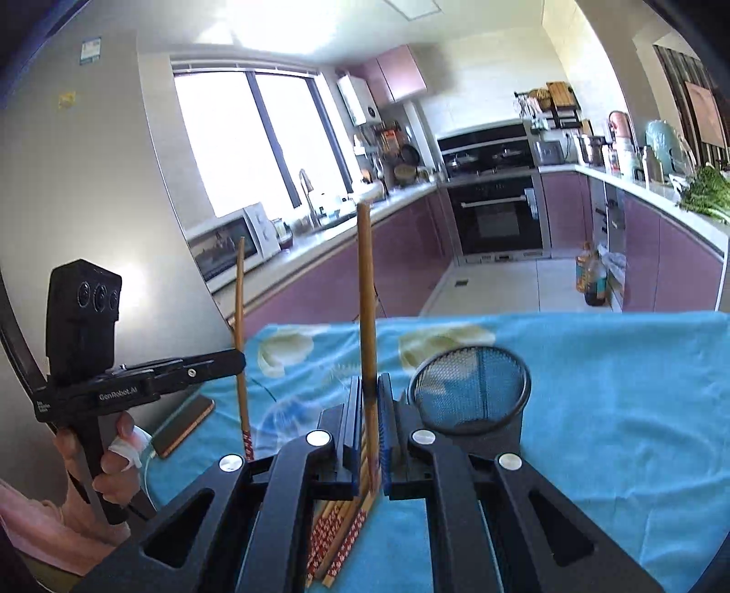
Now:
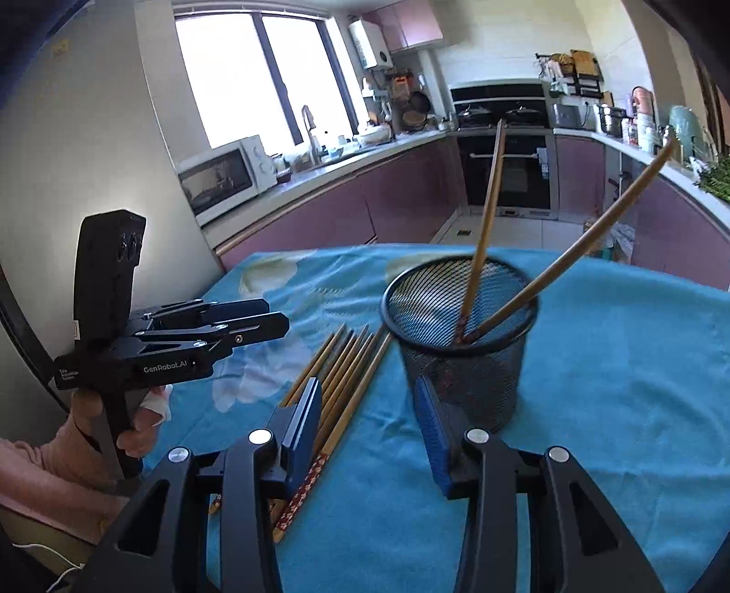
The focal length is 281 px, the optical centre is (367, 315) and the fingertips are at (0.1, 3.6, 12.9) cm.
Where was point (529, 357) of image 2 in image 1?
[530, 415]
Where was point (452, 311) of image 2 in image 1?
[462, 382]
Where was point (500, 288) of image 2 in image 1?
[500, 358]
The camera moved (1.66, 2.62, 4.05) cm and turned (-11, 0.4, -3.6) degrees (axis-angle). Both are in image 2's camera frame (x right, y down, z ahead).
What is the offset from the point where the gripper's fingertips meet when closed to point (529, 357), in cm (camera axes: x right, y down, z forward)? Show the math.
Same point in image 1: (530, 415)
Lens distortion: too large to triangulate
Estimated depth ≈ 20.2 cm
Right of the camera ≈ 13.3 cm
Down from the camera ≈ 3.5 cm
Offset = (right, down, depth) − fingertips = (13.3, 3.5, 20.2) − (0.1, 3.6, 12.9) = (13.2, -0.1, 7.3) cm
If I closed now, would that point be between the fingertips? no
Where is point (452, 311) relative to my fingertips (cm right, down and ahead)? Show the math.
Same point in image 1: (462, 382)
Lens distortion: too large to triangulate
Estimated depth ≈ 17.9 cm
Right of the camera ≈ 5.6 cm
Down from the camera ≈ -0.3 cm
Offset = (right, down, depth) − fingertips = (5.6, -0.3, 17.9) − (0.1, 3.6, 12.9) = (5.5, -3.9, 5.0) cm
If I closed now, would that point be between the fingertips? no
